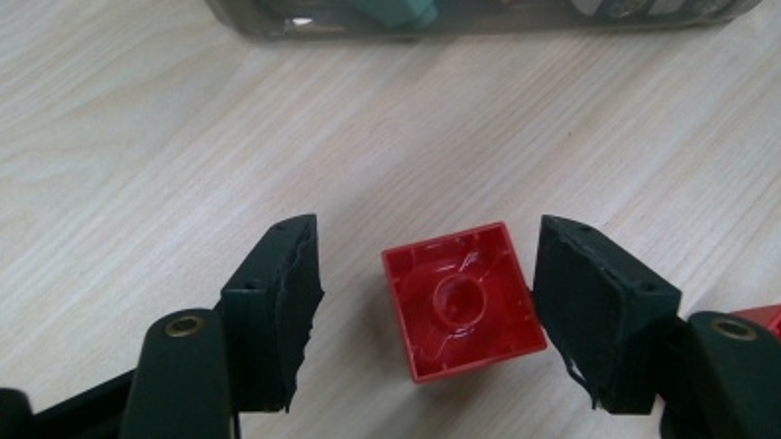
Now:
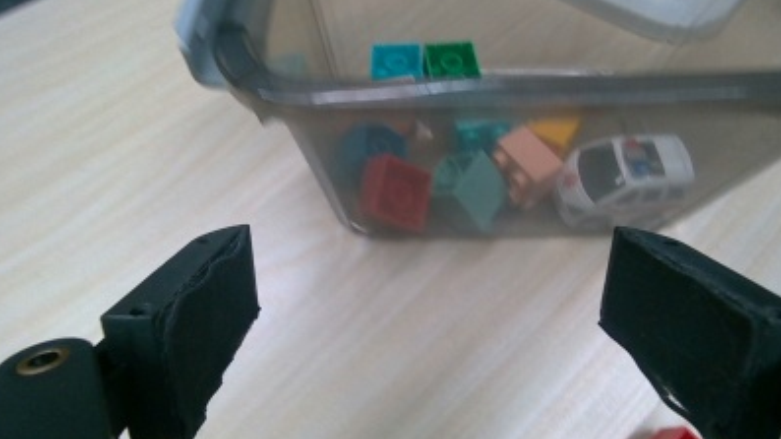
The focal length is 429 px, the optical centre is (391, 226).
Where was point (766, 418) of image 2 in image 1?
on the gripper
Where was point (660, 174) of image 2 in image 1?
out of view
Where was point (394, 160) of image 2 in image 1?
out of view
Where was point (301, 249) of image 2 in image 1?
[163, 66]
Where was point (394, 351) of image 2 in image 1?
[301, 209]
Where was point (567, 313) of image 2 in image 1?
[576, 146]
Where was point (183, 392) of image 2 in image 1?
on the gripper
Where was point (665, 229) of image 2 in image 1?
[733, 20]
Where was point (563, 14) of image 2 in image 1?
out of view
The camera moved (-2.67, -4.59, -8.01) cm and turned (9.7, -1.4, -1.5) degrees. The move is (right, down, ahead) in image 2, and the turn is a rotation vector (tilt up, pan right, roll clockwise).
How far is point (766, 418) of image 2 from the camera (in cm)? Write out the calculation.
In image 1: it moves with the camera, so can't triangulate
Depth ≈ 6.3 cm
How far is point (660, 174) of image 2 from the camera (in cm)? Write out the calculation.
In image 1: out of view, so can't triangulate
Depth ≈ 18.2 cm
